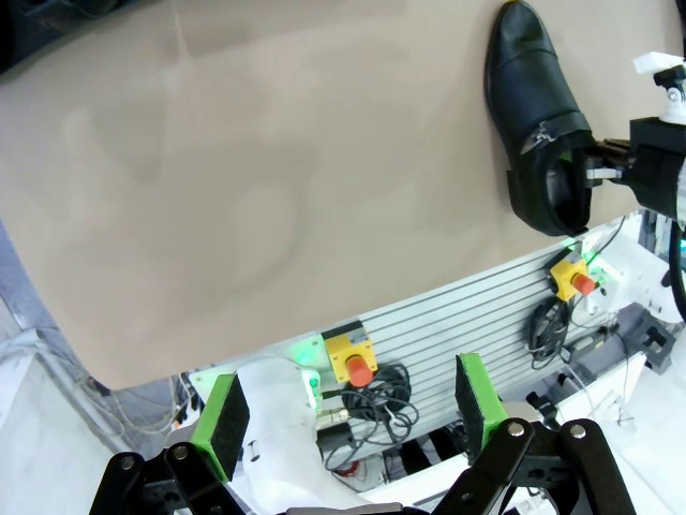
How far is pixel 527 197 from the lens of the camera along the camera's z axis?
402mm

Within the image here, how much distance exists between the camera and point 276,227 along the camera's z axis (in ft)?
1.33

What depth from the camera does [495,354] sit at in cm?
83.4

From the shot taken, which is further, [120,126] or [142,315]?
[142,315]

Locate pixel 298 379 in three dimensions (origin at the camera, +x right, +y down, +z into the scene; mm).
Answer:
(-78, 194, 633)

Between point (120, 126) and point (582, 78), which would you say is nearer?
point (120, 126)

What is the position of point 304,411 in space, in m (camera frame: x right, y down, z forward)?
(-0.062, 0.230, 0.578)

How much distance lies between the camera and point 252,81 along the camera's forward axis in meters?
0.33

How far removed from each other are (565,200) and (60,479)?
184.1 centimetres

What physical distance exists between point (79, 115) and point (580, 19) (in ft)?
1.99

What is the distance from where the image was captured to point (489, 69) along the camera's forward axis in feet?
1.24

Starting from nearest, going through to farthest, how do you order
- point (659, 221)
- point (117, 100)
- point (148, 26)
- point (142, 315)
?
1. point (148, 26)
2. point (117, 100)
3. point (142, 315)
4. point (659, 221)

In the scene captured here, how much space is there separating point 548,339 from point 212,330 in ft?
2.43

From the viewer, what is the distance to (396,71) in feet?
1.19

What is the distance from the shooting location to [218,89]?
1.067ft

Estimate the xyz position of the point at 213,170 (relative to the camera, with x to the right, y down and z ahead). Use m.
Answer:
(-0.128, -0.092, 0.360)

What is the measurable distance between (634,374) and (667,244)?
1945 mm

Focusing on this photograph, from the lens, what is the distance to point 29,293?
121.1 centimetres

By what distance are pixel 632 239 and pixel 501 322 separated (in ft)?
1.37

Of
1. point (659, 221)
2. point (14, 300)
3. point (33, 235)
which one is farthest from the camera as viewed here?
point (659, 221)

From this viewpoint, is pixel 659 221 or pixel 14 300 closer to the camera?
pixel 14 300

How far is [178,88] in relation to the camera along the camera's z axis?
31.4 centimetres

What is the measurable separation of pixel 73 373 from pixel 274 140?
64.43 inches
